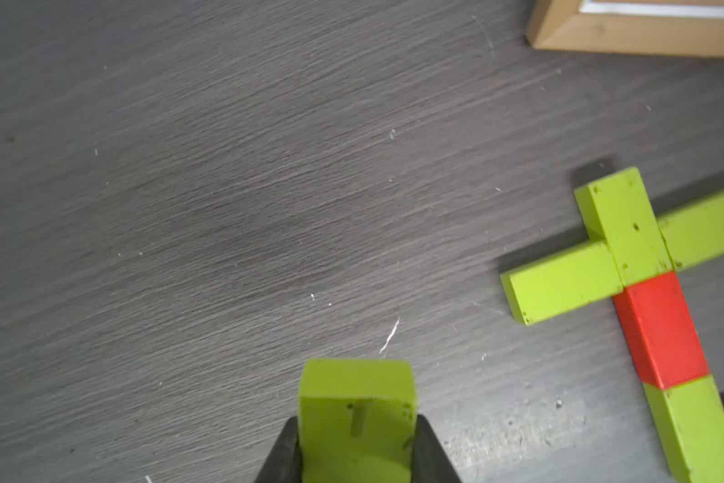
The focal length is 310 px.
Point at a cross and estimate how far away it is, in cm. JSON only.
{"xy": [675, 236], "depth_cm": 17.3}
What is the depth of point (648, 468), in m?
0.188
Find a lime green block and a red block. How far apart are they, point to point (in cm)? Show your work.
Lime green block: pixel (356, 413), depth ≈ 7.1 cm
Red block: pixel (650, 304), depth ≈ 17.4 cm
Offset in the image plane ≈ 17.1 cm
Depth offset = 17.4 - 7.1 = 10.3 cm
Distance = sqrt(offset in the image plane^2 + depth offset^2) = sqrt(17.1^2 + 10.3^2) = 20.0 cm
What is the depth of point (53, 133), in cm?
21.0
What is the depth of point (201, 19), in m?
0.205
